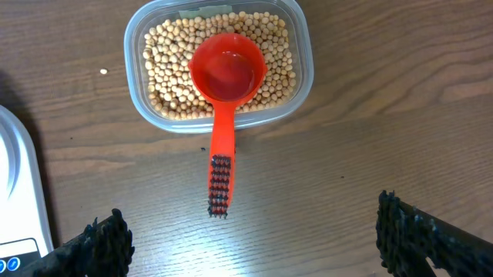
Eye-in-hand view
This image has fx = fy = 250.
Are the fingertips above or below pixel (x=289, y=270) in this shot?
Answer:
above
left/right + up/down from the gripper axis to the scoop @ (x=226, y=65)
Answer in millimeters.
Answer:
16 millimeters to the left / 36 millimeters up
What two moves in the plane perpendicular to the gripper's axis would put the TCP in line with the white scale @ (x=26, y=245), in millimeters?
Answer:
226 millimeters to the left / 137 millimeters down
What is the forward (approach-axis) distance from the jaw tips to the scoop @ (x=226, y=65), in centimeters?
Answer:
about 15.9 centimeters
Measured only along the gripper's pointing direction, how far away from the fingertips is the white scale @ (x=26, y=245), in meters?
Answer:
about 0.114 meters
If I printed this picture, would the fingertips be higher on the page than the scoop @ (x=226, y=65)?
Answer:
no
